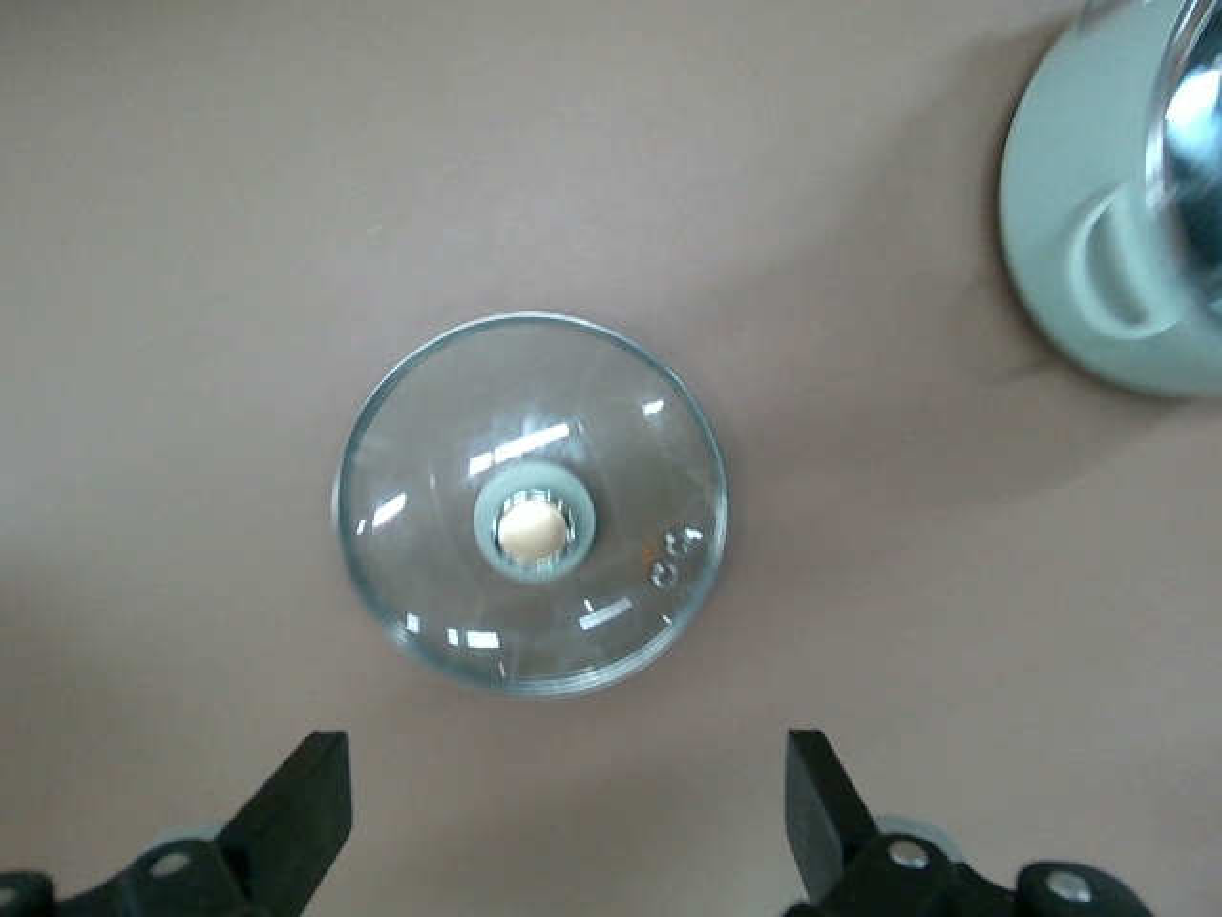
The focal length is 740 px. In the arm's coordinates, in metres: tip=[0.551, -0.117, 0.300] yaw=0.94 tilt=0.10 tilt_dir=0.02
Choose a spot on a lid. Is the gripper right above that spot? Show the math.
Lid: pixel (531, 501)
Spot straight below the gripper: (570, 496)
Error right in the image ≈ -0.021 m
Error up in the image ≈ 0.000 m
Image right, in the arm's axes = (cos(yaw), sin(yaw)) = (cos(0.94), sin(0.94)) = (0.590, 0.808)
Image up, in the arm's axes = (-sin(yaw), cos(yaw)) = (-0.808, 0.590)
Move = error right * image right + error up * image up = -0.021 * (0.590, 0.808) + 0.000 * (-0.808, 0.590) = (-0.012, -0.017) m
New position = tip + move = (0.551, -0.117) + (-0.012, -0.017) = (0.539, -0.134) m
Distance to move = sqrt((-0.012)^2 + (-0.017)^2) = 0.021 m
Lined up (within 0.02 m)? 0.021 >= 0.02, so no
